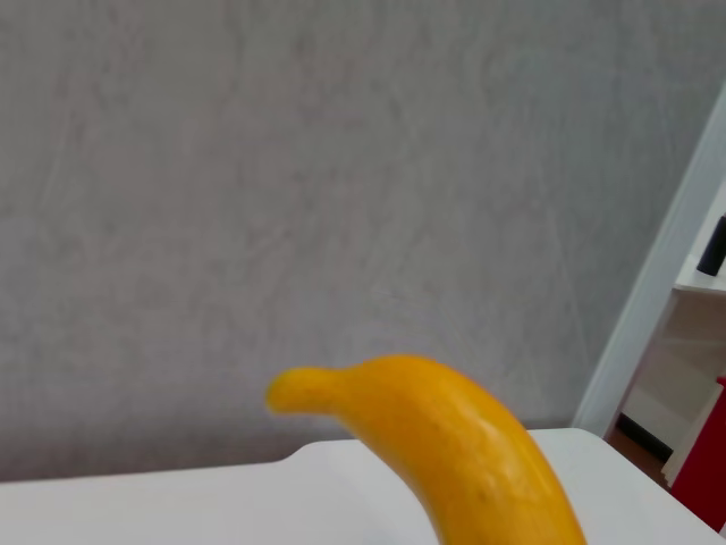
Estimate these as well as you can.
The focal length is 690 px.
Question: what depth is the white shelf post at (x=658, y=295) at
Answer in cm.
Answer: About 82.1 centimetres.

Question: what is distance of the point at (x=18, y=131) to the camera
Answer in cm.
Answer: About 43.1 centimetres.

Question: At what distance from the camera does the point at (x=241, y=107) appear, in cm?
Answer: About 48.9 centimetres.

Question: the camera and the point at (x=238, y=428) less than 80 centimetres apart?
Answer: Yep.

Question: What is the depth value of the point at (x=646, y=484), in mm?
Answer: About 766 millimetres.

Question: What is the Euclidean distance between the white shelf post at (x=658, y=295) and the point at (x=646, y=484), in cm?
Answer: About 21.6 centimetres.

